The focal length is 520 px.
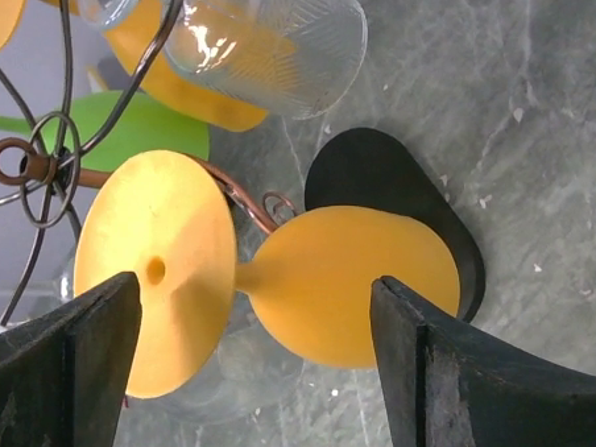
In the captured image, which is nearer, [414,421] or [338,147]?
[414,421]

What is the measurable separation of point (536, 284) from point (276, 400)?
288 mm

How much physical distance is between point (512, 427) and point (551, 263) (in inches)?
14.29

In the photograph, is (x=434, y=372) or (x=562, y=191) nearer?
(x=434, y=372)

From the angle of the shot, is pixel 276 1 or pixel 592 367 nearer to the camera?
pixel 276 1

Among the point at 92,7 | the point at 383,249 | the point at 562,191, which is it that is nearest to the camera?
the point at 92,7

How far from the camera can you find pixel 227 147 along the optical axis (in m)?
0.66

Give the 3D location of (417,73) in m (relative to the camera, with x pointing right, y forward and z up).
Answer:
(0.110, 0.483, 0.139)

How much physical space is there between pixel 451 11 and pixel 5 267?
0.81 m

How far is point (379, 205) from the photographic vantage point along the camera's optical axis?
1.549 feet

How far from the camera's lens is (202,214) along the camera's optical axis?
0.492 ft

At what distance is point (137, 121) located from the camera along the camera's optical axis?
13.67 inches

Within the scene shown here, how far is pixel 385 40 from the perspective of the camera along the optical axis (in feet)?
1.68

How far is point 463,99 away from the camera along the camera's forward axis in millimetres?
450

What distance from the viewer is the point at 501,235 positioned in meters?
0.42

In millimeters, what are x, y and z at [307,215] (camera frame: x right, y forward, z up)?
(4, 228, 4)

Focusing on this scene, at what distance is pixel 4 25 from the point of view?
24.5cm

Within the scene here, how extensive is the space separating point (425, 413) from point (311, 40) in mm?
173

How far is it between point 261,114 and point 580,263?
0.25 meters

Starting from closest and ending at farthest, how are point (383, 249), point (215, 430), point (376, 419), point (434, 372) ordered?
point (434, 372) < point (383, 249) < point (376, 419) < point (215, 430)

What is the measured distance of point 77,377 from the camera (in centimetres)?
10.3

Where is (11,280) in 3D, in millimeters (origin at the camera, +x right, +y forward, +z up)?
(-522, 914, -103)

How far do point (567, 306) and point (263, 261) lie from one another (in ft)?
0.91
